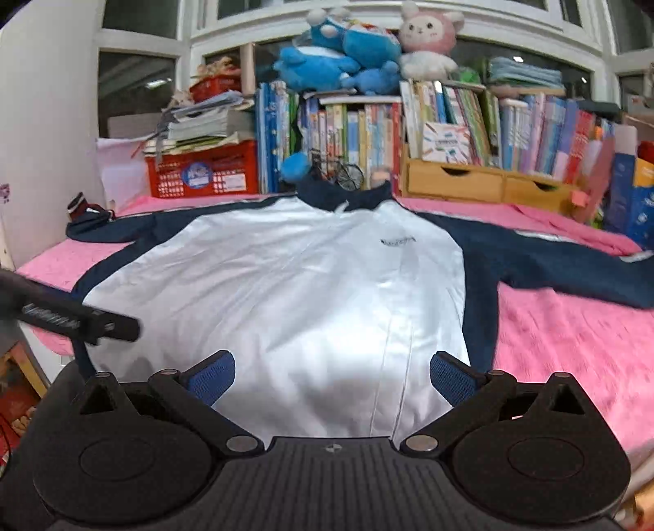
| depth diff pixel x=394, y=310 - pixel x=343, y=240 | -136 mm. |
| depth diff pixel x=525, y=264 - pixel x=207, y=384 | 193 mm. |
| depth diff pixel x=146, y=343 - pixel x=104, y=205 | -397 mm. |
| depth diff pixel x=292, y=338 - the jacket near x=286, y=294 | -46 mm. |
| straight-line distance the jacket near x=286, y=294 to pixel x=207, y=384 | 157 mm. |
